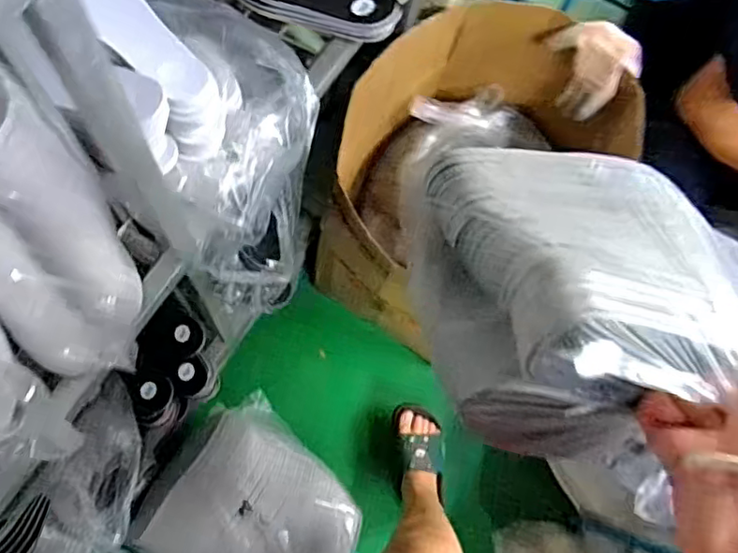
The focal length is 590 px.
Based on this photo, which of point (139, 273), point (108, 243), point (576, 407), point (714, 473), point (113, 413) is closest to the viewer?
point (714, 473)

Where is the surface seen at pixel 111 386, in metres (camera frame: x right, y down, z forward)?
(-0.355, 0.153, 0.776)

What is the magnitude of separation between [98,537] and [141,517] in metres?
0.114

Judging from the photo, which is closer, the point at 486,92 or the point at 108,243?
the point at 108,243

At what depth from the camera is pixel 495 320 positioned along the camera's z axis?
1.376 ft

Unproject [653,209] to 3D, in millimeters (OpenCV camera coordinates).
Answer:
(224, -54, 516)

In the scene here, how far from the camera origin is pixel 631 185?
21.16 inches

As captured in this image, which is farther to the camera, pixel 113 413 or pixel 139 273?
pixel 113 413

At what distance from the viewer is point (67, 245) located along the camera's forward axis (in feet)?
1.622

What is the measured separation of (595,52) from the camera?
39.01 inches

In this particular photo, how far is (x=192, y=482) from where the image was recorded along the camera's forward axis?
866mm

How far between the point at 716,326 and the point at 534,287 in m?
0.112

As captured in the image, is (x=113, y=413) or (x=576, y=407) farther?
(x=113, y=413)

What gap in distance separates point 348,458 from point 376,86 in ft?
2.300

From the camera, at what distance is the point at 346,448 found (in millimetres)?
1184

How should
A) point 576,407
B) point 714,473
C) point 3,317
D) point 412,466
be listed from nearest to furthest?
point 714,473, point 576,407, point 3,317, point 412,466

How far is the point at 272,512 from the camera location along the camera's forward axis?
34.52 inches

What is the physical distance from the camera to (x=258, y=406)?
0.985 metres

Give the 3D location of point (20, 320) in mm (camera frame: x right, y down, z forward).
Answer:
(-302, 38, 476)

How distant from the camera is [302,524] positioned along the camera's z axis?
2.894 ft

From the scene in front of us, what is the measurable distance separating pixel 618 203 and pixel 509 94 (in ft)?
2.271

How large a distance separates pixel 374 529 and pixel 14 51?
1.014 m

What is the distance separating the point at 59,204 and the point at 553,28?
2.822 feet
